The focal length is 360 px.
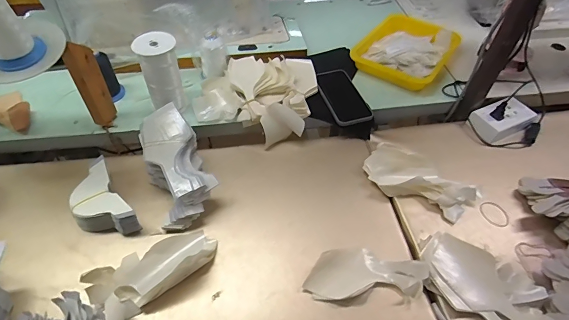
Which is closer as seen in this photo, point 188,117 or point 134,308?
point 134,308

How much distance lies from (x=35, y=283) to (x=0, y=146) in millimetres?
315

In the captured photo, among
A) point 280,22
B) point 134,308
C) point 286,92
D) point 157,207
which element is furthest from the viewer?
point 280,22

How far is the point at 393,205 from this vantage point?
66.4cm

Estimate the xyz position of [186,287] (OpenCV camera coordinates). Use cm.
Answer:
(-15.1, 19.5, 55.9)

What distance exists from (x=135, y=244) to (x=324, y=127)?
1.368 ft

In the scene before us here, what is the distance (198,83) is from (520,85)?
0.702m

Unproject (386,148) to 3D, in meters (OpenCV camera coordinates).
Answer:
(0.194, -0.022, 0.693)

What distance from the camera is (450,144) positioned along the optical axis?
74.8 cm

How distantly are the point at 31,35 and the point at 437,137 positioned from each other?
739mm

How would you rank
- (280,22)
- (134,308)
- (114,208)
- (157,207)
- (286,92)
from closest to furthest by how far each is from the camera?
(134,308) → (114,208) → (157,207) → (286,92) → (280,22)

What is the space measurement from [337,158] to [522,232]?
0.334 meters

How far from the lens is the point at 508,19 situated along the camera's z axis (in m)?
0.626

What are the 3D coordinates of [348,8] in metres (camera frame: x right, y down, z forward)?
(0.191, -0.460, 1.078)

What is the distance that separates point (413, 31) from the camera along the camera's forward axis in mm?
937

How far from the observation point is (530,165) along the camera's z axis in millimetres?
717

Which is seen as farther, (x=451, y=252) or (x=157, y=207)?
(x=157, y=207)

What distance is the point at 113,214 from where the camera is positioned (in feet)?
1.902

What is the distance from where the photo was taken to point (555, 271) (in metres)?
0.558

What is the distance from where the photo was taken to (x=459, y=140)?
76.0cm

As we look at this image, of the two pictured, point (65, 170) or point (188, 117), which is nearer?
point (65, 170)

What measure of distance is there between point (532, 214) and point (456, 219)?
128 mm

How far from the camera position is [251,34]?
2.964 feet
